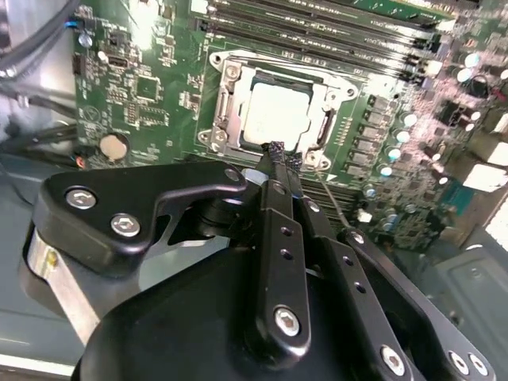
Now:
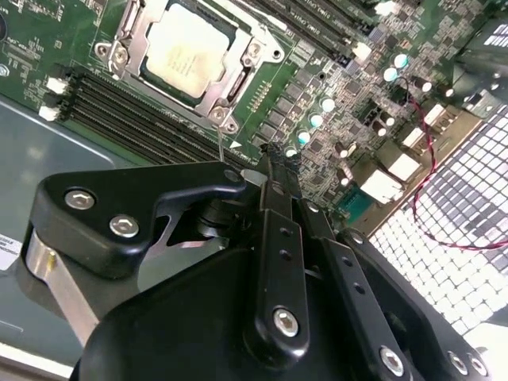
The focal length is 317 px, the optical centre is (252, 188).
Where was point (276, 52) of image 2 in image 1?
[349, 90]
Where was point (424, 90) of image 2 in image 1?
[503, 77]
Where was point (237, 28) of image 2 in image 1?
[312, 83]
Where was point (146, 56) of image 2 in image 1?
[242, 131]
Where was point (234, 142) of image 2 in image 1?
[329, 175]
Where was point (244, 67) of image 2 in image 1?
[326, 112]
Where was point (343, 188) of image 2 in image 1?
[441, 186]
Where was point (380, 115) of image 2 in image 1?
[464, 113]
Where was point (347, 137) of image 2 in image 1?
[433, 140]
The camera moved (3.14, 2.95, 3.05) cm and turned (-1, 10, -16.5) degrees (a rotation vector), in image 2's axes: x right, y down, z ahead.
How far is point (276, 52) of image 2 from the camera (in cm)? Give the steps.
Same point in image 1: (349, 90)
Lens distortion: small
Corrected for the turn = (349, 90) rotated by (1, -10, 16.5) degrees = (315, 111)
Parallax in y = 111 - 52 = 59 px
Pixels from centre = 111 - 188 = -77 px
Depth = (focal length * move down - pixels from centre * move ahead) / parallax = (317 * 2.95 - (-77) * 3.05) / 59 = (935.15 - (-234.85)) / 59 = 1170 / 59 = 19.8 cm
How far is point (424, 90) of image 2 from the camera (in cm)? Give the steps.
Same point in image 1: (503, 77)
Lens distortion: small
Corrected for the turn = (503, 77) rotated by (1, -10, 16.5) degrees = (443, 144)
Parallax in y = 144 - 90 = 54 px
Pixels from centre = 144 - 188 = -44 px
Depth = (focal length * move down - pixels from centre * move ahead) / parallax = (317 * 2.95 - (-44) * 3.05) / 54 = (935.15 - (-134.2)) / 54 = 1069.35 / 54 = 19.8 cm
